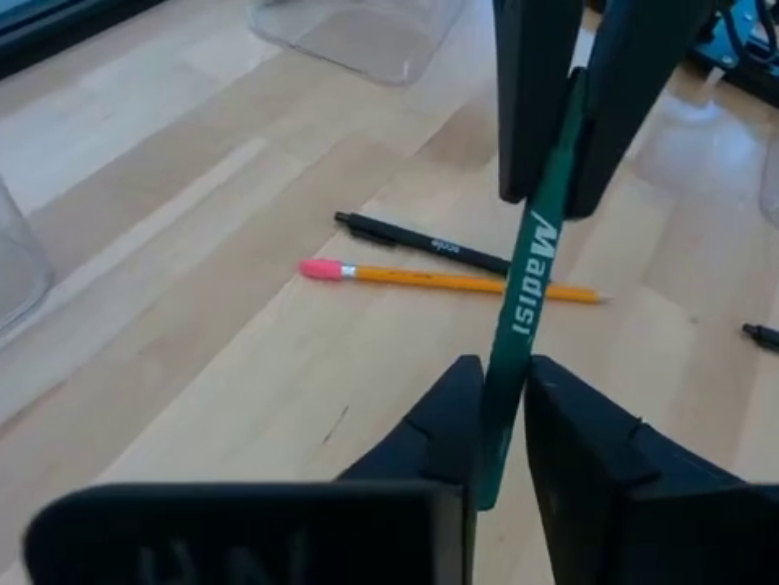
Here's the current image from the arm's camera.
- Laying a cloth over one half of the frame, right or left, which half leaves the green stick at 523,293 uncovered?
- left
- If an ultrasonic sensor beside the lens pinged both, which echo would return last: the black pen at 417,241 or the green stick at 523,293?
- the black pen
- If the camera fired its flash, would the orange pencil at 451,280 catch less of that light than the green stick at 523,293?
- yes
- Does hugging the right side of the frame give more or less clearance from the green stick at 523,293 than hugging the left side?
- less
